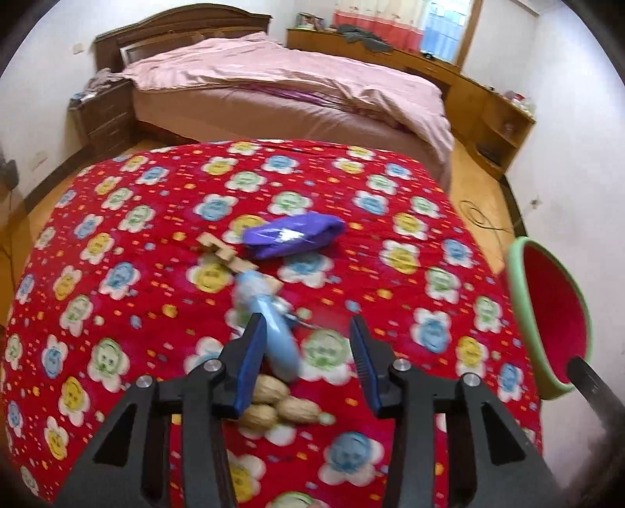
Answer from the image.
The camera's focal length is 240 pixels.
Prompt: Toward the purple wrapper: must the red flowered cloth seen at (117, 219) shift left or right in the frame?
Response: right

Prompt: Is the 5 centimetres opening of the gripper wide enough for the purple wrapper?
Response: yes

